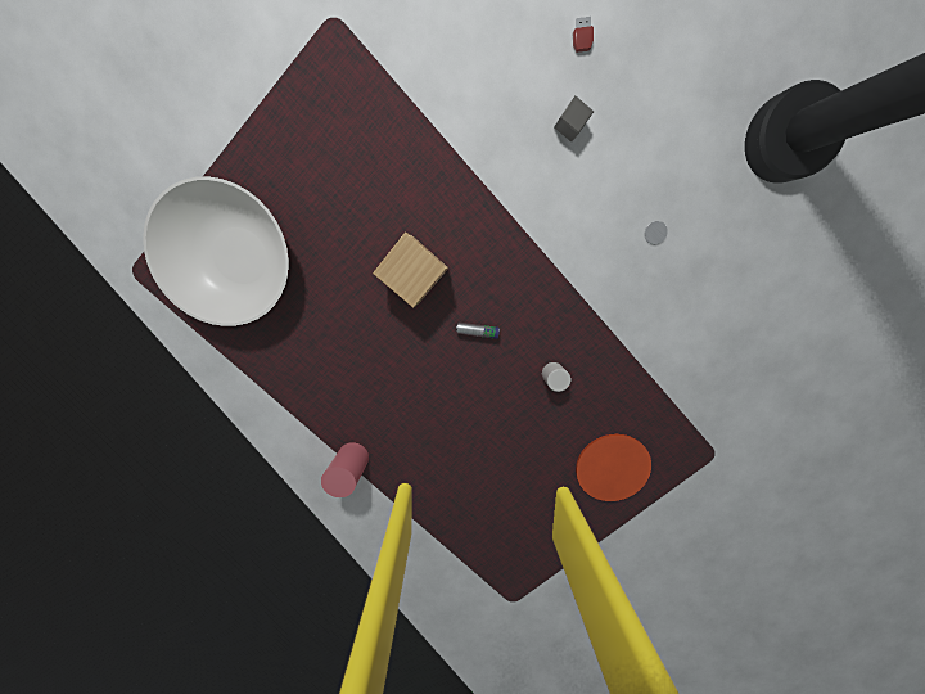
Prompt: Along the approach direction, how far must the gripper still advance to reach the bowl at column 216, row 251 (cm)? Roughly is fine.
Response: 30

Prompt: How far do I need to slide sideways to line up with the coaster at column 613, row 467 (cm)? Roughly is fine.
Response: 20 to the right

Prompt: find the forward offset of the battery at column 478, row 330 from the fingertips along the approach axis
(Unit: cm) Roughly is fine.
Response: 29

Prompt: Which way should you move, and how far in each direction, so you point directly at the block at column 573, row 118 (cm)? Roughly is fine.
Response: 11 to the right, 24 up

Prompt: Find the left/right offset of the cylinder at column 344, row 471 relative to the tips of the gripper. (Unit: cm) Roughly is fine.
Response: 14 to the left

